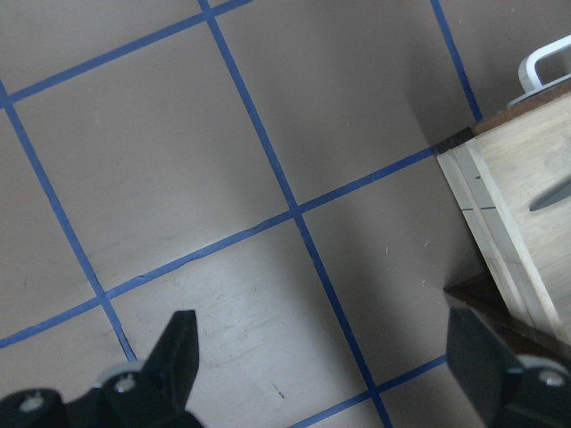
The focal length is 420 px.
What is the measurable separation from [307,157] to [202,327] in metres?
0.226

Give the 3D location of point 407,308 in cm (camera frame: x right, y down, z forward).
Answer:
(13.4, 11.2, 49.0)

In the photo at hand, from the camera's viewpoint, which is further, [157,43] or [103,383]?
[157,43]

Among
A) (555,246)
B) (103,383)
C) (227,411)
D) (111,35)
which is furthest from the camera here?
(227,411)

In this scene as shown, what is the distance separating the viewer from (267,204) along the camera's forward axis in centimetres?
47.0

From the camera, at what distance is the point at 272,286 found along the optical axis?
477 millimetres

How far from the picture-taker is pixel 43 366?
0.464m

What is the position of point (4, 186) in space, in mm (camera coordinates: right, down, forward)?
(-310, -28, 448)

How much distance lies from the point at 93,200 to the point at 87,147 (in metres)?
0.057

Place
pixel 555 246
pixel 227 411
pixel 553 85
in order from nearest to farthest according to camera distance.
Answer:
pixel 553 85 → pixel 555 246 → pixel 227 411

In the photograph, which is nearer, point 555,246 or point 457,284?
point 555,246

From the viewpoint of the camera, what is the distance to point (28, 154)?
0.447m

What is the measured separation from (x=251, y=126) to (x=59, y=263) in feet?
0.852

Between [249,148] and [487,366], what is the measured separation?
0.385 meters

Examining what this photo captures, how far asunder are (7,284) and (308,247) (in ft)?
1.093

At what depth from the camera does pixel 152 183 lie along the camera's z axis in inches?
18.05

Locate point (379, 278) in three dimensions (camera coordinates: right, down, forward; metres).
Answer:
(0.101, 0.077, 0.485)

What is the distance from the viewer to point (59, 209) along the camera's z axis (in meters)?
0.453

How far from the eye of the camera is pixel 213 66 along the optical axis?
17.90 inches

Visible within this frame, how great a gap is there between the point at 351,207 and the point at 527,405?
38.9 cm

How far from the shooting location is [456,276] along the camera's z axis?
492 millimetres

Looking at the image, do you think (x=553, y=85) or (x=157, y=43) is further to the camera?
(x=157, y=43)

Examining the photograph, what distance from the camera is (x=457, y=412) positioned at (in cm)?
50.4
